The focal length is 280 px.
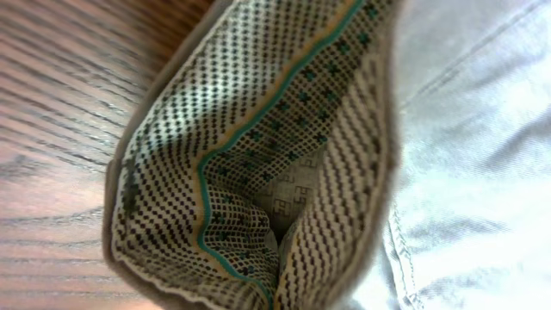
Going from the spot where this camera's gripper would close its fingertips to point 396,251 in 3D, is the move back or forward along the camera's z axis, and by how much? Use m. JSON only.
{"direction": "forward", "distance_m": 0.039}

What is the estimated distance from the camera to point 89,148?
0.072 meters

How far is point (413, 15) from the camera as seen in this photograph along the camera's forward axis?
0.079m

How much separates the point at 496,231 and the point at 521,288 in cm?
5.9

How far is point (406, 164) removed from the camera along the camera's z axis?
0.356 ft

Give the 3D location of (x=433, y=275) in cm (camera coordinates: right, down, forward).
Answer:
(8.3, 6.3, 14.7)

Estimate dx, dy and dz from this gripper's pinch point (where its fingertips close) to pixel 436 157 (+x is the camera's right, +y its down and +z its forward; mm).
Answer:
(64, -33, 13)

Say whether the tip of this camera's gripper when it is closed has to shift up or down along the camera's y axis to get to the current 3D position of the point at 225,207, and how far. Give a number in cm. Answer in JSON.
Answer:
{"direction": "up", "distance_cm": 1.9}

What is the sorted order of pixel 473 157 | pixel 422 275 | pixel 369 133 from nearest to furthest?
pixel 369 133 → pixel 473 157 → pixel 422 275

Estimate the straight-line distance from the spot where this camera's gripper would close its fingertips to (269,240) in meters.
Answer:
0.005

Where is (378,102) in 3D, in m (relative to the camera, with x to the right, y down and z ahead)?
(0.022, -0.011, 0.060)

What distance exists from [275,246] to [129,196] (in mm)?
49

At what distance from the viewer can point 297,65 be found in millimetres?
69

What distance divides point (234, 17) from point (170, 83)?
21mm

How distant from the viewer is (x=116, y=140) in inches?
2.81

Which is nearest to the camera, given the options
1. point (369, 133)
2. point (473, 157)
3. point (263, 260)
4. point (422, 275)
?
point (369, 133)

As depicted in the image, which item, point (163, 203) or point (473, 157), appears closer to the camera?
point (163, 203)

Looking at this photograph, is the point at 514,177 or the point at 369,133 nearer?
the point at 369,133

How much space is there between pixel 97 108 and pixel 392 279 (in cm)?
15.1

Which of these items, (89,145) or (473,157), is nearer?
(89,145)

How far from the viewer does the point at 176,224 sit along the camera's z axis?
0.076 metres

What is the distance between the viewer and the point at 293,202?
0.311 feet

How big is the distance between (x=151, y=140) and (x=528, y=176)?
14.8 cm

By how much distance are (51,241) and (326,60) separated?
9.7 centimetres

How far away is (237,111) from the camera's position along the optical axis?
73mm

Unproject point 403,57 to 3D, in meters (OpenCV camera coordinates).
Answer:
(0.039, -0.030, 0.085)

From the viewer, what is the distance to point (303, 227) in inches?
2.66
